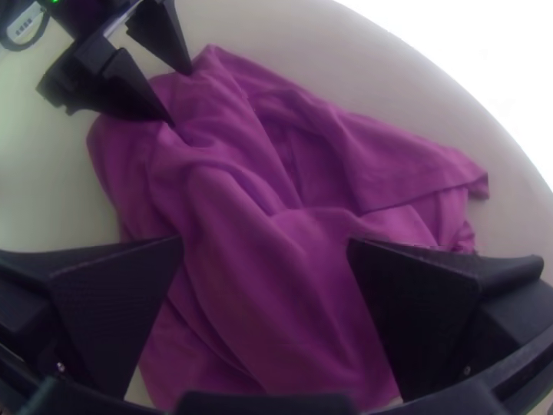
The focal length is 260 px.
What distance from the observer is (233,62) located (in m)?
0.214

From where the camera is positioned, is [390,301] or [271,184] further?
[271,184]

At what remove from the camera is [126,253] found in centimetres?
6.6

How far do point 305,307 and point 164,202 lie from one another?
0.094m

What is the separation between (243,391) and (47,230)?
23.0cm

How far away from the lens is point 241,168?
0.144 metres

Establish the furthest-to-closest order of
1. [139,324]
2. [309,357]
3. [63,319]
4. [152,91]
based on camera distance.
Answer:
[152,91] > [309,357] > [139,324] > [63,319]

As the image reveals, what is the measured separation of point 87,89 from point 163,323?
0.148m

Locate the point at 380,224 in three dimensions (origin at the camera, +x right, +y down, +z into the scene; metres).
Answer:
(0.060, 0.011, 0.145)

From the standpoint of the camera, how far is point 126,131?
0.538 ft

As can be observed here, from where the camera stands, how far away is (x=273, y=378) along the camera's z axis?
4.68 inches

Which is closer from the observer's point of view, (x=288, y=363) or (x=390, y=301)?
(x=390, y=301)

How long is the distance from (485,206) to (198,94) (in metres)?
0.262

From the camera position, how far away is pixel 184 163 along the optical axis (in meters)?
0.138

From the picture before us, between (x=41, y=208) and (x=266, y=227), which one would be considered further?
(x=41, y=208)

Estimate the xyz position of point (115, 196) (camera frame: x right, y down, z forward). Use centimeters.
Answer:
(-11.5, -0.5, 16.4)

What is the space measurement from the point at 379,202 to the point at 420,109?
0.409 feet

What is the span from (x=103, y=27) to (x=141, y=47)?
0.179m

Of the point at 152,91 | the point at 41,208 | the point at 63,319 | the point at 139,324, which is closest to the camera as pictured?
the point at 63,319

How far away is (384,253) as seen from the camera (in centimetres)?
7.9

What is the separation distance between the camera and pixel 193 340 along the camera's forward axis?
0.137 m

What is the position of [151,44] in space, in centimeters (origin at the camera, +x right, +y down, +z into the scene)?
(-11.5, -14.6, 18.8)

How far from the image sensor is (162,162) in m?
0.139
